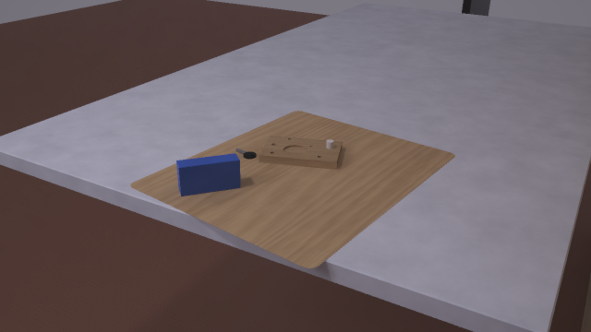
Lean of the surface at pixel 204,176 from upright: 0 degrees
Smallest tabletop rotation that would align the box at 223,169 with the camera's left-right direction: 19 degrees
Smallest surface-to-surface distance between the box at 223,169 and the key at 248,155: 7.9 cm
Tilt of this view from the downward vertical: 64 degrees
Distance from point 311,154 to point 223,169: 16.6 cm
